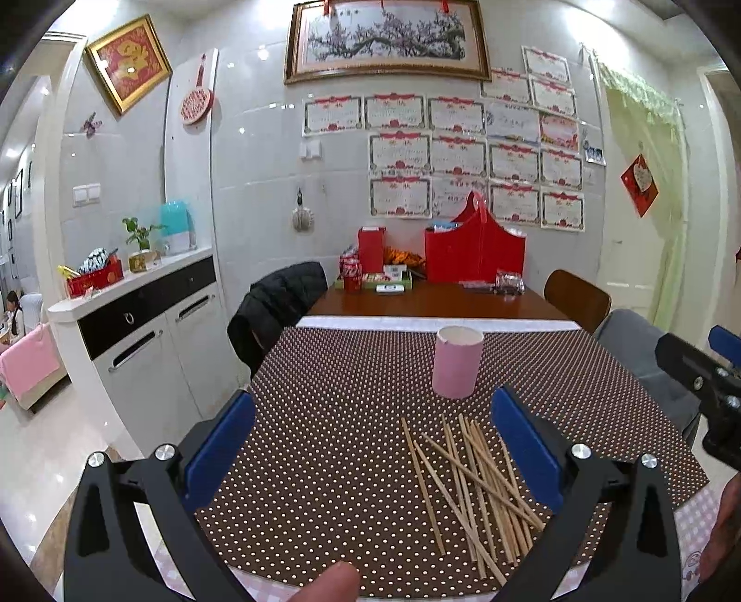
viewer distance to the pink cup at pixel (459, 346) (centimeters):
43
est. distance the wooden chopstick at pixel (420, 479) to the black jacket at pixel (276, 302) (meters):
0.68
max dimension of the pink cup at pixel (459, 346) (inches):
5
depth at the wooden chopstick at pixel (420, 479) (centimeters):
31
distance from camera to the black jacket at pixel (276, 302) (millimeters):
842
